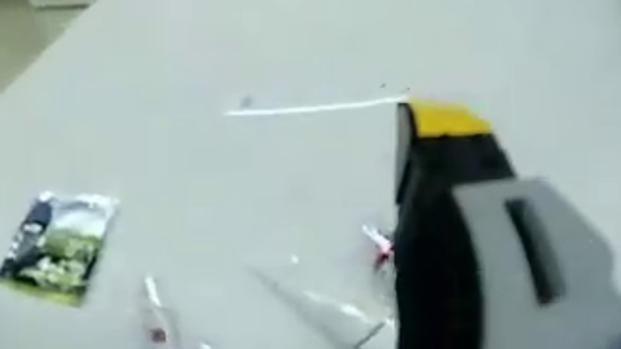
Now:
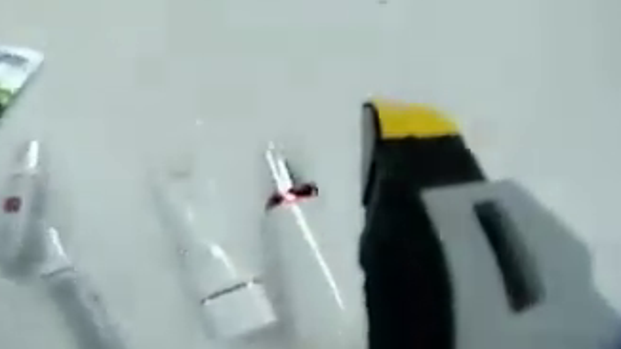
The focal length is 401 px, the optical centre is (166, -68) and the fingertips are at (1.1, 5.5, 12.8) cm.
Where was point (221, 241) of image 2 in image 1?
[350, 301]
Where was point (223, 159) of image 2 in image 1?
[321, 246]
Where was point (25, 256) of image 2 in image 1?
out of view
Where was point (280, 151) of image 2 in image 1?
[373, 224]
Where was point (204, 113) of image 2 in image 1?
[283, 221]
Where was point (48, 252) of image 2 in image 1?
out of view
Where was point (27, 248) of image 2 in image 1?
out of view
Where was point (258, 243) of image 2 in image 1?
[377, 293]
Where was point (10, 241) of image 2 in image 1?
out of view
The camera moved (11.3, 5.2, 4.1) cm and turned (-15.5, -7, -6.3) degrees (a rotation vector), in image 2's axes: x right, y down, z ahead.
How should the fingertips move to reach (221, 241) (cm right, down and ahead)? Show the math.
Same point in image 1: (350, 301)
Lens distortion: too large to triangulate
Depth ≈ 23.5 cm
Right of the camera ≈ 4.1 cm
Down from the camera ≈ 23.4 cm
From the fingertips = (right, down, depth) - fingertips = (4.1, 23.4, 23.5) - (1.1, 5.5, 12.8) = (3.0, 17.9, 10.7) cm
Between the fingers? no
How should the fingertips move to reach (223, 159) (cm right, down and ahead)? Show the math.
Same point in image 1: (321, 246)
Lens distortion: too large to triangulate
Depth ≈ 30.7 cm
Right of the camera ≈ 5.0 cm
Down from the camera ≈ 19.8 cm
From the fingertips = (right, down, depth) - fingertips = (5.0, 19.8, 30.7) - (1.1, 5.5, 12.8) = (3.9, 14.3, 17.9) cm
Between the fingers? no
